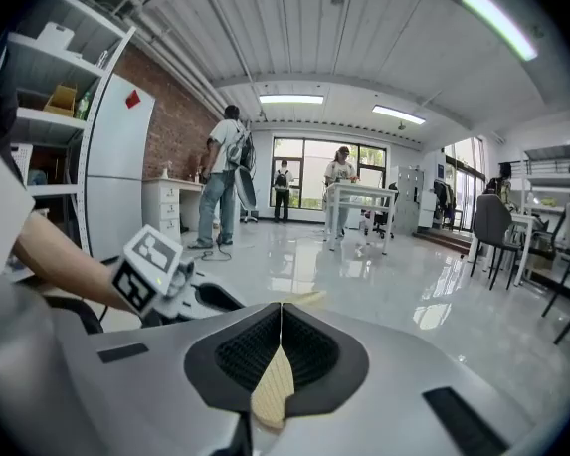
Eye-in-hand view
**Is the separation between the point at [253, 239] and the camera under 4 m?**
yes

**Tell me the distance between the camera and the ceiling strip lights near [289, 100]. No need to be exact. Not visible? Then just say 'null'.**
2.3 m

**Camera distance of the white table near [366, 191]? No need to be exact. Not visible? Then just say 'null'.**
1.6 m

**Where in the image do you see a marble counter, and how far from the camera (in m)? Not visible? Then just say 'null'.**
null

**Any idea how far the point at [263, 133] is from the point at [381, 250]? No need to be exact.**
4.3 m

